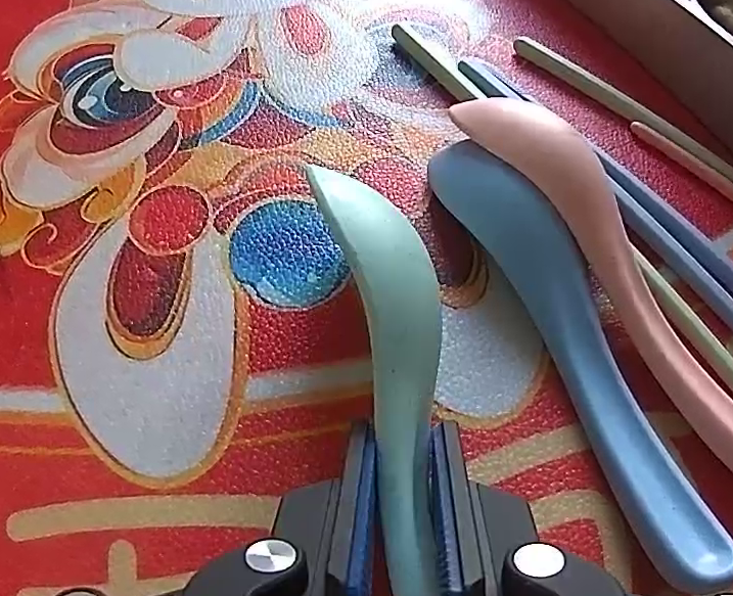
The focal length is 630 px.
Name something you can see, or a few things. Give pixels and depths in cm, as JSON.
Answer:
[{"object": "teal spoon", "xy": [396, 313], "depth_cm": 12.2}]

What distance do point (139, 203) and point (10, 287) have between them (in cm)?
4.6

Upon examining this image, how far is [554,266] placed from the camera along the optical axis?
0.150 m

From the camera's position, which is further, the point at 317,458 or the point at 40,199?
the point at 40,199

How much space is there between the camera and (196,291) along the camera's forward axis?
6.24 inches

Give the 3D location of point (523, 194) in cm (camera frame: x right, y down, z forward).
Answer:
(4.0, -2.6, 15.7)

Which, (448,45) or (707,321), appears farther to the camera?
(448,45)

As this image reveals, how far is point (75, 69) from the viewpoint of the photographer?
0.734 ft

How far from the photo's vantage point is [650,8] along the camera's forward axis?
0.722 ft

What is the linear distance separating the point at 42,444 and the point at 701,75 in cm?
24.9

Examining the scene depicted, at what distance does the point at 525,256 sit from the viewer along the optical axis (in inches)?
6.01

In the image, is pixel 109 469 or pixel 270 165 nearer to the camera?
pixel 109 469

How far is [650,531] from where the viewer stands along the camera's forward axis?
114mm

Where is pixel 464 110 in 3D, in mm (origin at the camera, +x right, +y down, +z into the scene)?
(28, -54, 174)

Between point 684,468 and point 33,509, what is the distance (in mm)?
149

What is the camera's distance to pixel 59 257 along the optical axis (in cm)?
16.4

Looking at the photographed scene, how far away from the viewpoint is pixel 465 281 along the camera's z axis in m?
0.164

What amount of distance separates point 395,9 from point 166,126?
0.398ft
